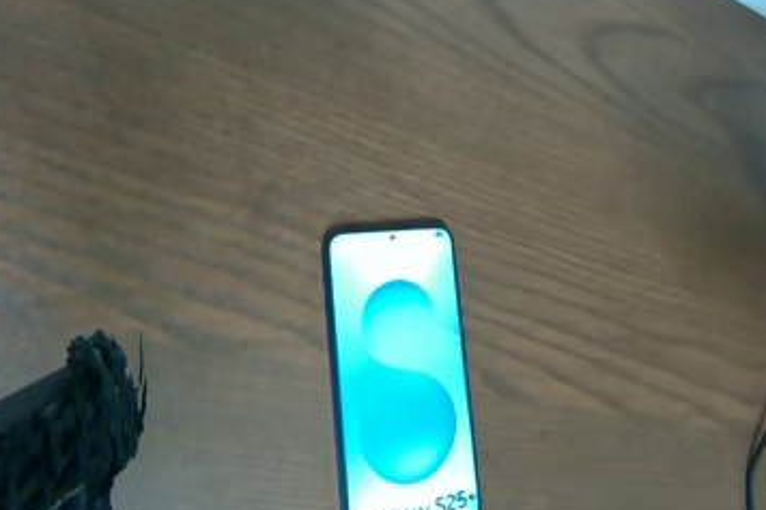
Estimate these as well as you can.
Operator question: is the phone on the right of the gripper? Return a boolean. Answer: False
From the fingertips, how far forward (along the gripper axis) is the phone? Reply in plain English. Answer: 0.208 m along the approach axis.
